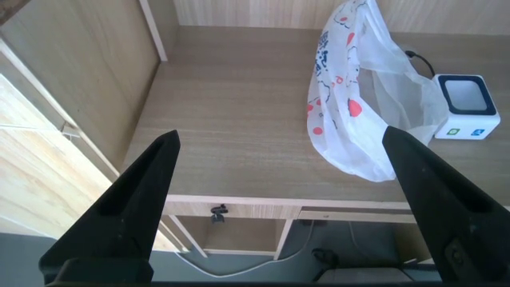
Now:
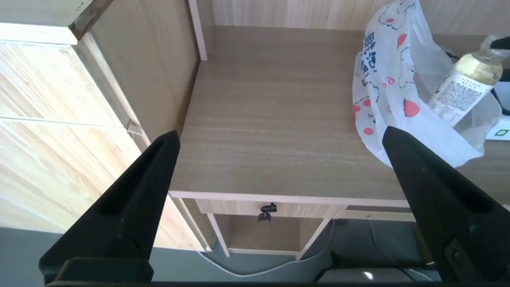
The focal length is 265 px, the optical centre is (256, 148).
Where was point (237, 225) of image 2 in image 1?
[210, 226]
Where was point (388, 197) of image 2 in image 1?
[335, 197]
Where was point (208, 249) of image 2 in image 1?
[184, 250]
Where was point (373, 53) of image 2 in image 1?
[325, 52]
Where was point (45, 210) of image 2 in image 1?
[11, 213]
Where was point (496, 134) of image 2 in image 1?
[447, 133]
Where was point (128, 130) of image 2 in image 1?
[63, 132]
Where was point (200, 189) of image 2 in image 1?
hidden
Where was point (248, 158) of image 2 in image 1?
[197, 159]
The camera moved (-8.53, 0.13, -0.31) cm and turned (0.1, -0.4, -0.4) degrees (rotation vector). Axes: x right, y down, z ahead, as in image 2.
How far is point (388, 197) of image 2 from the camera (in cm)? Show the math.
Match in image 1: (335, 197)
Lens distortion: small
Without the rotation = (335, 197) rotated by (-0.1, 0.4, 0.4) degrees = (337, 198)
Shift in x = 337 − 388 = -51 px
Pixels from centre = 337 − 256 = 81 px
Depth = (focal length × move right − pixels from centre × move ahead) ÷ shift = (265 × (-8.53) − 81 × (-0.31)) ÷ (-51) = (-2260.45 − (-25.11)) ÷ (-51) = -2235.34 ÷ (-51) = 43.8 cm
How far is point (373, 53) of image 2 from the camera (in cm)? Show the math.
Match in image 1: (325, 52)
Lens distortion: small
Without the rotation = (325, 52) rotated by (-0.1, 0.4, 0.4) degrees = (328, 53)
Shift in x = 328 − 373 = -45 px
Pixels from centre = 328 − 256 = 72 px
Depth = (focal length × move right − pixels from centre × move ahead) ÷ shift = (265 × (-8.53) − 72 × (-0.31)) ÷ (-45) = (-2260.45 − (-22.32)) ÷ (-45) = -2238.13 ÷ (-45) = 49.7 cm
